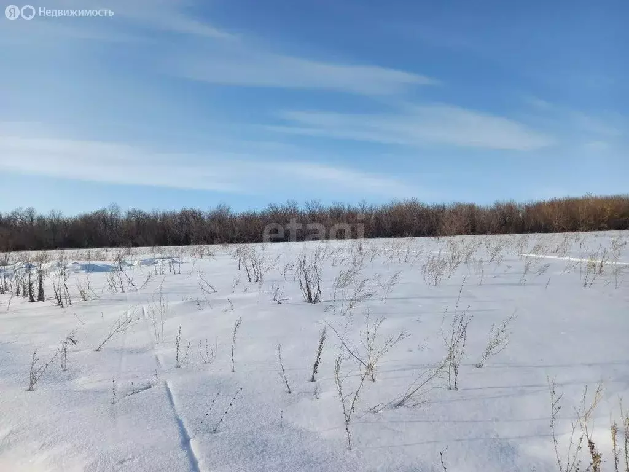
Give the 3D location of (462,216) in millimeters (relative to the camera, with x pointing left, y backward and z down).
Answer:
(-8369, -22688, -1096)

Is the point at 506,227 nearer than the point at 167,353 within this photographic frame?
No

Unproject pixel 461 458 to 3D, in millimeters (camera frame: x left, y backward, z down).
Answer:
(-743, -2023, 1122)

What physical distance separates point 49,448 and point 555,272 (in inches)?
297

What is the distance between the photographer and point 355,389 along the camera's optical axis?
2779 mm

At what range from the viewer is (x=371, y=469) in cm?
196

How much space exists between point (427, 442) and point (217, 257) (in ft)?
35.7

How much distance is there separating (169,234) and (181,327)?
913 inches

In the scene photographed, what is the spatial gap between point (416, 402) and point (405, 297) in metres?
2.88

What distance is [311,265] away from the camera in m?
8.53

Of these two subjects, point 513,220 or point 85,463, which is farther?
point 513,220

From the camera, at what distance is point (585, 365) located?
2.96m

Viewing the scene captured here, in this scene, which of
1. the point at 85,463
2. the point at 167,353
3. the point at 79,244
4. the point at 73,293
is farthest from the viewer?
the point at 79,244

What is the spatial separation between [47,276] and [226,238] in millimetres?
15167

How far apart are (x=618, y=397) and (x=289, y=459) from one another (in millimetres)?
2058

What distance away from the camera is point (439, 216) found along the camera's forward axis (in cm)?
2391

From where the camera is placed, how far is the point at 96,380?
10.1 ft

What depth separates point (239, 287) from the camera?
6.71 m

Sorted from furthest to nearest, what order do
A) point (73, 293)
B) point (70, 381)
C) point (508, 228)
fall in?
point (508, 228) → point (73, 293) → point (70, 381)

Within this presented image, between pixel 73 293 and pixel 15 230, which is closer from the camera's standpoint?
pixel 73 293

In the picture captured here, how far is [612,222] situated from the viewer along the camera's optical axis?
76.2 ft

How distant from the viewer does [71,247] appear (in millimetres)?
28516

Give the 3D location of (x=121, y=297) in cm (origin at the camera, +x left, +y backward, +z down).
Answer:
(300, -622, 96)
